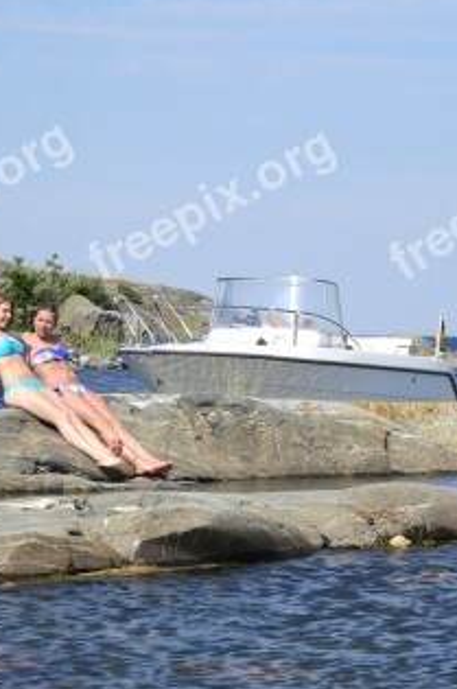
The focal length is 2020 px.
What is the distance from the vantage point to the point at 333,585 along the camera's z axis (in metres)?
17.8

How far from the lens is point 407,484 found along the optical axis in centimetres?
2192

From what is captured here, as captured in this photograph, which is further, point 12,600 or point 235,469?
point 235,469

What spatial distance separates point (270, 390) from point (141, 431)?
936 cm

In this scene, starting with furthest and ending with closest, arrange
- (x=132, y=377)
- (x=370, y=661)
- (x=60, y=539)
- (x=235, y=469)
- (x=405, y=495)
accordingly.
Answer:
(x=132, y=377) → (x=235, y=469) → (x=405, y=495) → (x=60, y=539) → (x=370, y=661)

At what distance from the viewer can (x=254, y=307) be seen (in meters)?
36.8

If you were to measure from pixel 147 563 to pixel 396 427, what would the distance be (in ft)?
37.7

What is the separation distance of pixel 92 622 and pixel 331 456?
1248 cm

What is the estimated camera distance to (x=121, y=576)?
18.0 metres

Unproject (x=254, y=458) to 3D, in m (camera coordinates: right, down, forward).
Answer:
(0.35, 1.52, 27.03)

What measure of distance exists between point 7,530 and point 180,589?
1.67 m

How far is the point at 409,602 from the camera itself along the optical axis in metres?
16.9

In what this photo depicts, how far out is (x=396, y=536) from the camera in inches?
812

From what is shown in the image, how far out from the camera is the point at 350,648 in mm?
14826

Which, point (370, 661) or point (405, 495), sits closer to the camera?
point (370, 661)

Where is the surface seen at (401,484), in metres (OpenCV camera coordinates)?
(1.86, 1.51, 21.78)

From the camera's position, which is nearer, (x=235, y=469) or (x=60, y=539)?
(x=60, y=539)

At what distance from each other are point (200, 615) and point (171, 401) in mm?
11358

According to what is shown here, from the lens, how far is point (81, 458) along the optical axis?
23072 mm

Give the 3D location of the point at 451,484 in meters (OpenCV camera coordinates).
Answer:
(3.09, 1.94, 27.94)

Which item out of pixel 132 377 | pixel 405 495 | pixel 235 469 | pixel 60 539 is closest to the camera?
pixel 60 539

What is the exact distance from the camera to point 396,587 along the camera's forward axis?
17.7m

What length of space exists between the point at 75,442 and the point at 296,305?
14.5 metres
